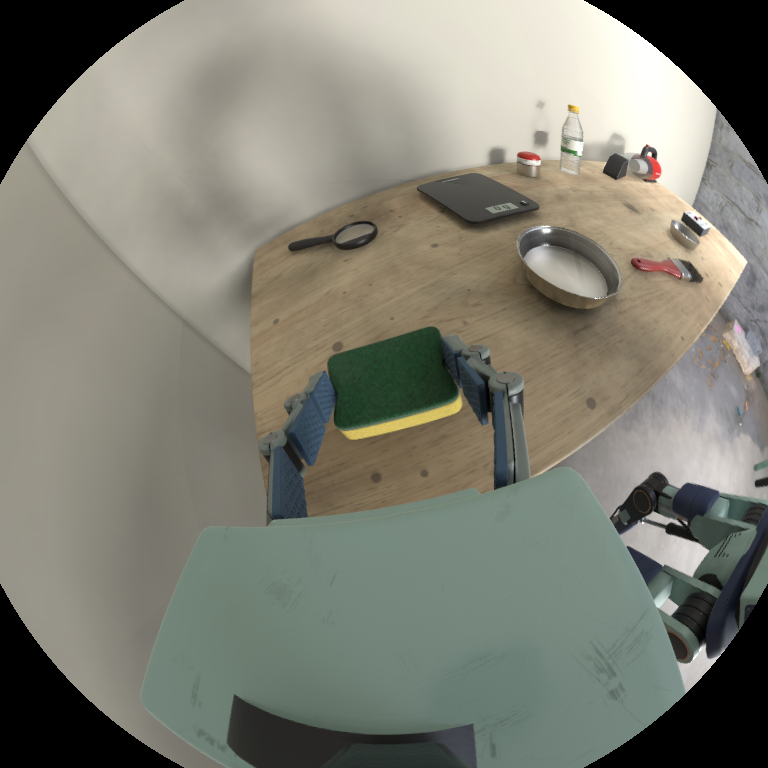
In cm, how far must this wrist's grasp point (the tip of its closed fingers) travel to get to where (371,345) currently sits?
4.5

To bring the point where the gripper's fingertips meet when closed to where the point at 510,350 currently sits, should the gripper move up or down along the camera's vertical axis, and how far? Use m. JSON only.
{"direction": "up", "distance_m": 0.033}

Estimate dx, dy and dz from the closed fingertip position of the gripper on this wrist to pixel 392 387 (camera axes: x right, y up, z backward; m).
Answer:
(0.004, -0.005, -0.012)

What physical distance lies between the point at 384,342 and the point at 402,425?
0.215 ft

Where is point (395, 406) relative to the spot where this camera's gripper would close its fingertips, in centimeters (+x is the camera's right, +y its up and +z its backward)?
(0.6, -1.8, -0.5)

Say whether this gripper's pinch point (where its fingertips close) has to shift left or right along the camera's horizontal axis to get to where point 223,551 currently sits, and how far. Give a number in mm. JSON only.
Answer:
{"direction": "left", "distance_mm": 39}

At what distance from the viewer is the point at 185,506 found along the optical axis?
0.376 meters

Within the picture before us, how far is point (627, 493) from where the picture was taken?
0.747 m

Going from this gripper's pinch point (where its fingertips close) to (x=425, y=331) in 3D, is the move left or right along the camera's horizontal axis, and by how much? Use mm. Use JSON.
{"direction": "right", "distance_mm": 30}

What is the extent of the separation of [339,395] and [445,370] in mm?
77

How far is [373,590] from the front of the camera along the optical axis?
0.105ft

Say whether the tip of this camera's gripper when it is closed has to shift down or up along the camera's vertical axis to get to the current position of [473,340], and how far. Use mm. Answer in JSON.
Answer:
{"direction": "up", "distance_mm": 45}

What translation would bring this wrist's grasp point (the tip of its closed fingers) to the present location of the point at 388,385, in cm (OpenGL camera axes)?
(0.1, -0.4, -1.4)

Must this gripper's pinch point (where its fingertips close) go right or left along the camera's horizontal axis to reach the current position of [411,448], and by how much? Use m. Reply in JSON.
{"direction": "right", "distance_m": 0.024}

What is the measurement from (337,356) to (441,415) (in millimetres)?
93

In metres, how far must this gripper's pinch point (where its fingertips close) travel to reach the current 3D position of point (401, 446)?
0.095

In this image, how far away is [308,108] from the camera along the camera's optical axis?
294 mm

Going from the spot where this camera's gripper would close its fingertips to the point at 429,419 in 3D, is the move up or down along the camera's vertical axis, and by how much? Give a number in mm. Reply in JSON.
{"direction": "down", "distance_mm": 29}

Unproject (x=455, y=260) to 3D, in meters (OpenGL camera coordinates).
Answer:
(0.102, 0.177, -0.335)

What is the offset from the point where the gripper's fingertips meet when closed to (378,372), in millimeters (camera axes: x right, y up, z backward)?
(-6, 6, -21)
